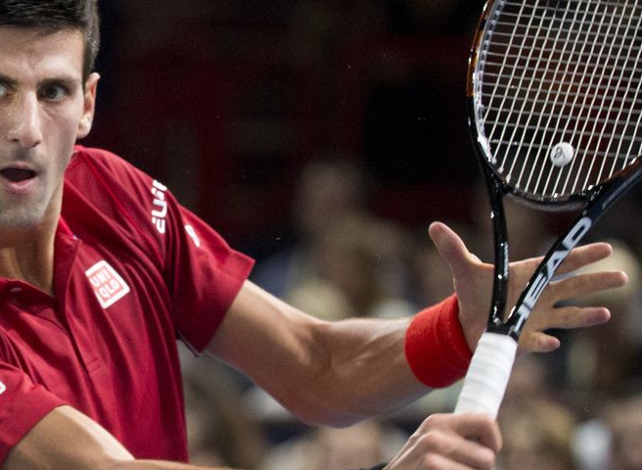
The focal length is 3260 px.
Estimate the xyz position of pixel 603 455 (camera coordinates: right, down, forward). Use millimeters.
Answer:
(1089, 852, 12593)

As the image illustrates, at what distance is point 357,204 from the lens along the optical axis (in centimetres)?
1484

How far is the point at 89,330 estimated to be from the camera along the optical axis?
21.0 feet

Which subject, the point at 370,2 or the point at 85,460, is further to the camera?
the point at 370,2

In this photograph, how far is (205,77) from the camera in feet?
53.4

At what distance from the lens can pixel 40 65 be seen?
6034mm

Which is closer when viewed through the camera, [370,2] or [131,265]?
[131,265]

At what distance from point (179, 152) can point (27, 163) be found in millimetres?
10100

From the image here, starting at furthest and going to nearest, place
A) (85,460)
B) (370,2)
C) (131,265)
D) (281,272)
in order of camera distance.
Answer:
(370,2) > (281,272) > (131,265) > (85,460)

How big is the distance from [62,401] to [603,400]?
7276 mm

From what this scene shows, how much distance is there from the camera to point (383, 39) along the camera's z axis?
16.3 m

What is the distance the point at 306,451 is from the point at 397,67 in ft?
12.8

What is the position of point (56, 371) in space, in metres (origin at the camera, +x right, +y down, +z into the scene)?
(-0.51, 0.26, 6.25)

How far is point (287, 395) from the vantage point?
707 centimetres

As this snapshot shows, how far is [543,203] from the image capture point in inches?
262

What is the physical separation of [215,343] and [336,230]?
22.8ft

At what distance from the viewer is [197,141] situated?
16.0m

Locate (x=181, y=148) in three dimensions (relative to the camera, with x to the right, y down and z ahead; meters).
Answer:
(-0.69, -0.43, 16.11)

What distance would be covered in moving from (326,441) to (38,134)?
246 inches

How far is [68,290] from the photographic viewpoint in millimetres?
6432

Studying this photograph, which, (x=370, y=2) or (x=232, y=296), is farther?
(x=370, y=2)

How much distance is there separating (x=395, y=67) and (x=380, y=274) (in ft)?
7.99

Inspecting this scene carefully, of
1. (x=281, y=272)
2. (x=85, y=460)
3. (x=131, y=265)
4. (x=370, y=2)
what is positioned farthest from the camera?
(x=370, y=2)
